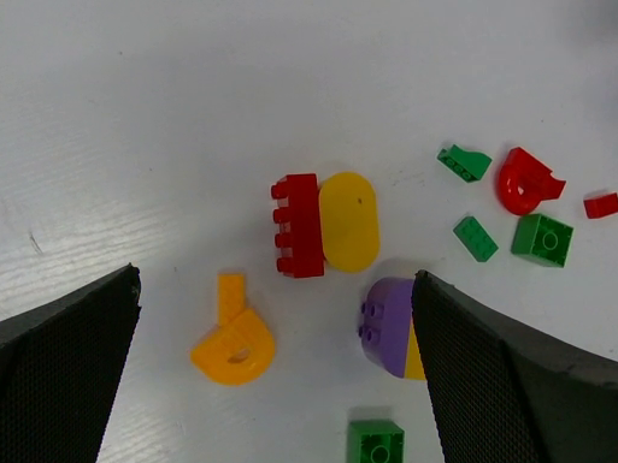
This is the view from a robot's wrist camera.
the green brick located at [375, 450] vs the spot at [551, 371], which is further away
Given the green brick located at [375, 450] and the spot at [551, 371], the farther one from the lens is the green brick located at [375, 450].

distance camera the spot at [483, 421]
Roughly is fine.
The estimated depth of the spot at [483, 421] from the camera is 0.09 m.

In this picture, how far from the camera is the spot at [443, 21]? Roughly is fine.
The distance between the camera and the spot at [443, 21] comes out to 0.36 m.

